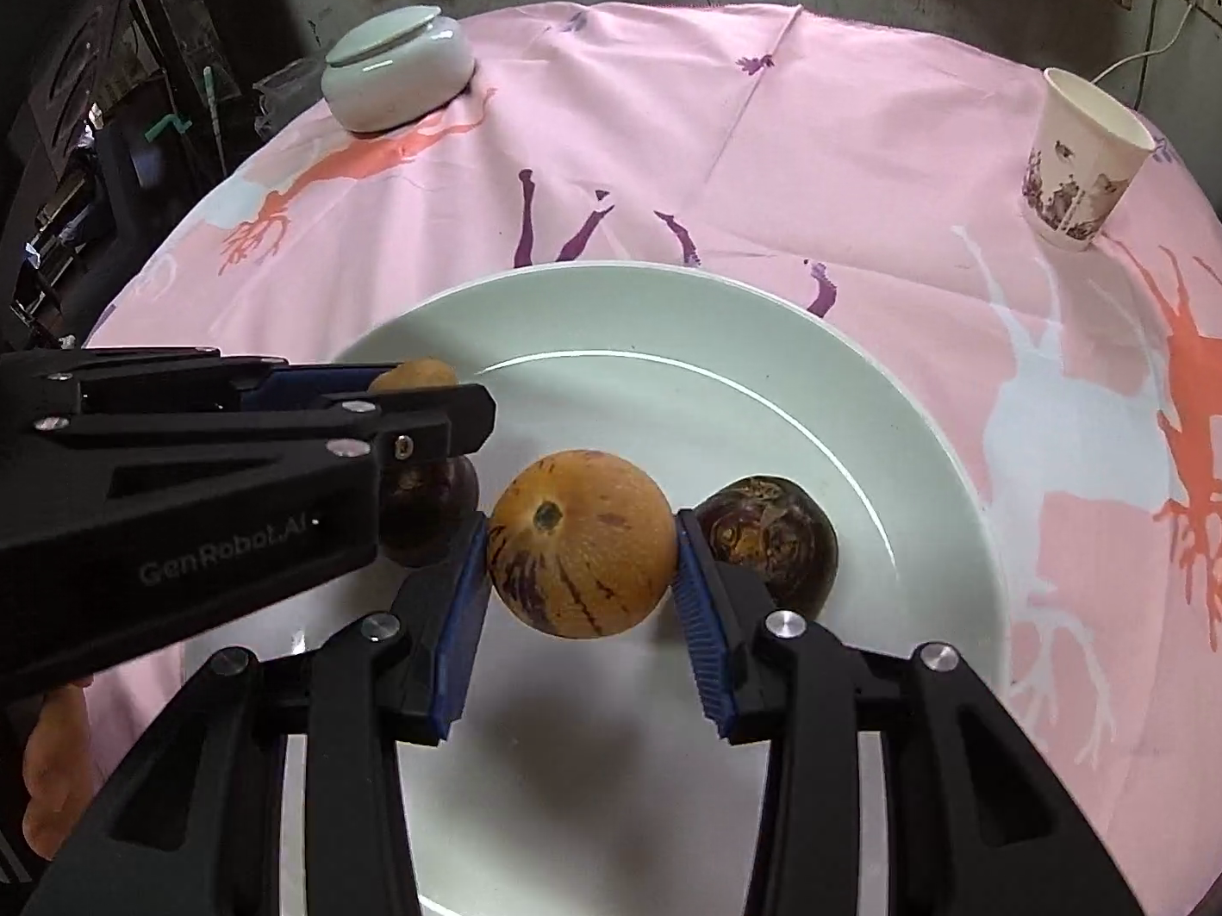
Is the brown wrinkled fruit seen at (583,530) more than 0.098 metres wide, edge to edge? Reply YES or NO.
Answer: NO
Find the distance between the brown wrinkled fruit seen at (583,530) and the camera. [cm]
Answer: 10.0
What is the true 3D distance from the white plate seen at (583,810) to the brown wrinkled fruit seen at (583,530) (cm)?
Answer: 9.1
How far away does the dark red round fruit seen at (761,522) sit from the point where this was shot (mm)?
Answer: 128
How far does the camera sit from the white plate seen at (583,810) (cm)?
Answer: 11.4
